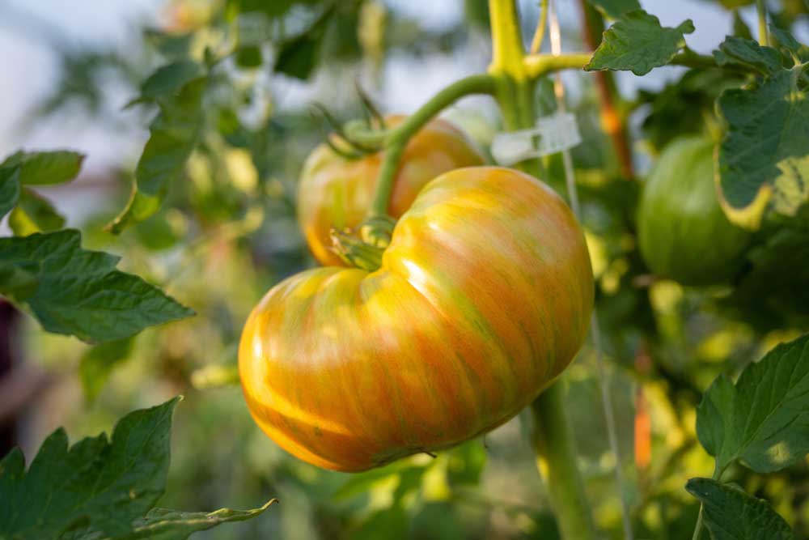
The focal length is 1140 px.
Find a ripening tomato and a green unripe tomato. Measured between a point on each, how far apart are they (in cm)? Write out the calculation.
Ripening tomato: at (423, 327), depth ≈ 34.8 cm
Green unripe tomato: at (688, 218), depth ≈ 49.0 cm
Difference across the image ≈ 12.3 cm
Depth difference = 49.0 - 34.8 = 14.2 cm
Total distance = √(difference across the image² + depth difference²) = √(12.3² + 14.2²) = 18.8 cm
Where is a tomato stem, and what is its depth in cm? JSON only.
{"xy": [412, 127], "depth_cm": 41.1}
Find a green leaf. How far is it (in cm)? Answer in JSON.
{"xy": [163, 152], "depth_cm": 41.7}
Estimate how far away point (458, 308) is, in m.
0.348
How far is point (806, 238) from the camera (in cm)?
43.4
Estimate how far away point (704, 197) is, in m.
0.488
